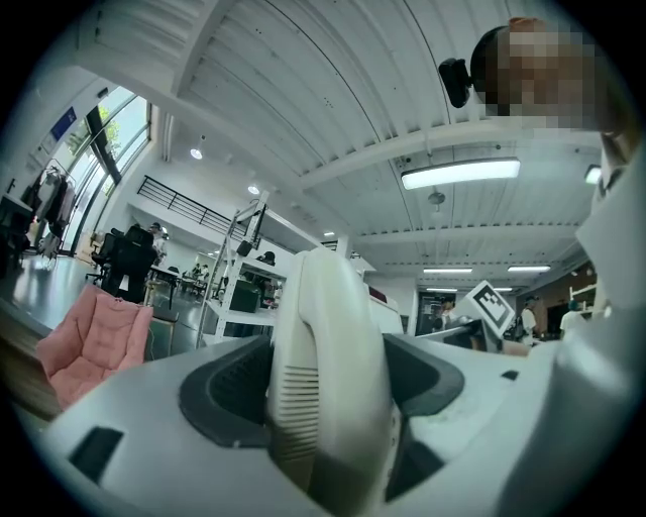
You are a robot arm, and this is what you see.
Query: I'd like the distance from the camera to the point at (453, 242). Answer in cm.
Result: 257.9 cm
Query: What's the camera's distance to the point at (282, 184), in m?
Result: 1.874 m
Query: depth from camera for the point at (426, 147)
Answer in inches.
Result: 39.6 in
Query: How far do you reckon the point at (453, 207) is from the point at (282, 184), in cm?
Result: 248.6 cm
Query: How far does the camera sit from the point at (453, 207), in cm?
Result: 178.0 cm
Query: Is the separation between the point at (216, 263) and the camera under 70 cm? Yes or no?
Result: no
